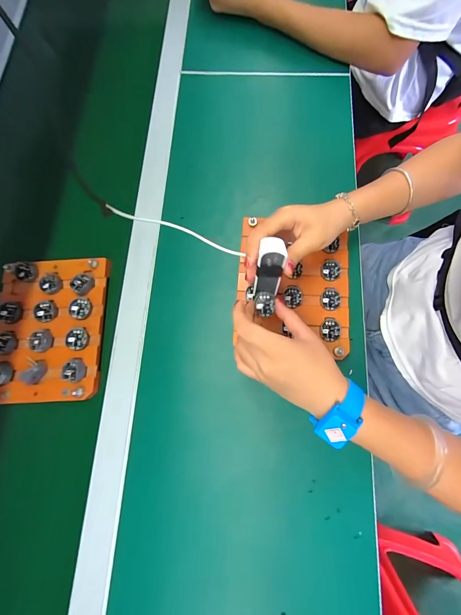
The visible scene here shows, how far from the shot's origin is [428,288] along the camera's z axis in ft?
1.15

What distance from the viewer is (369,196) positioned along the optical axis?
30.3cm

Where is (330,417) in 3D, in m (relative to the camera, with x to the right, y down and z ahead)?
(0.093, 0.095, 0.263)

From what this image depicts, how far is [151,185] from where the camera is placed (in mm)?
788

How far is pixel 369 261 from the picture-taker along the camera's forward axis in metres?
0.49

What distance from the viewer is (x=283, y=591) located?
356 millimetres

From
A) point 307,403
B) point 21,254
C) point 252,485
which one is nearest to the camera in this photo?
point 307,403

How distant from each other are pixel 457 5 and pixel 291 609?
784 millimetres

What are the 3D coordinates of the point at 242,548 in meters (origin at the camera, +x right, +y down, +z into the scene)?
(0.020, 0.272, 0.372)

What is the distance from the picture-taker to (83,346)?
413 mm

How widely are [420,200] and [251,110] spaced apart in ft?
1.25

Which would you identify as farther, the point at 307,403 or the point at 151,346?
the point at 151,346

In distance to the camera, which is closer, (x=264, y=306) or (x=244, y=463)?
(x=264, y=306)

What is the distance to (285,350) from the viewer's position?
0.890 ft

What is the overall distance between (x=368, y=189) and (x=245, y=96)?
1.148 feet

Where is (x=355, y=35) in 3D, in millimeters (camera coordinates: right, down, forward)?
(200, -436, 382)

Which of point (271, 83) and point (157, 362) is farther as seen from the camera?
point (271, 83)

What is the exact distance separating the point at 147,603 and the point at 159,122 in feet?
2.75

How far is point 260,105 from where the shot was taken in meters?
0.51

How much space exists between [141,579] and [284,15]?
2.682 feet

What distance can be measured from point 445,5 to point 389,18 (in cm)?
7.2

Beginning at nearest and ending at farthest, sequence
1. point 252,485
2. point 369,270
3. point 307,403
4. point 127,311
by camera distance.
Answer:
point 307,403
point 252,485
point 127,311
point 369,270

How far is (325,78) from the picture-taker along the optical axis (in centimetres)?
44.0
